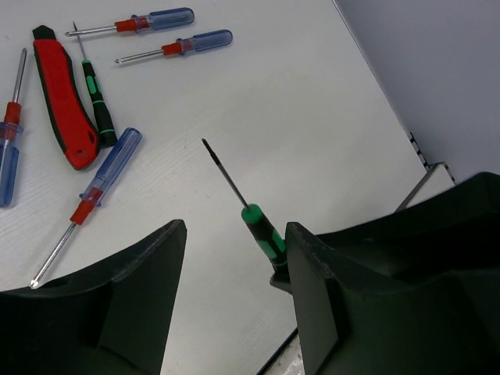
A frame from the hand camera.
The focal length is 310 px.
Estimate the red utility knife's real width, not how big it looks in the image. Answer: 3.0 cm
The red utility knife: how long? Answer: 15.6 cm
depth from camera for the red utility knife Answer: 31.0 cm
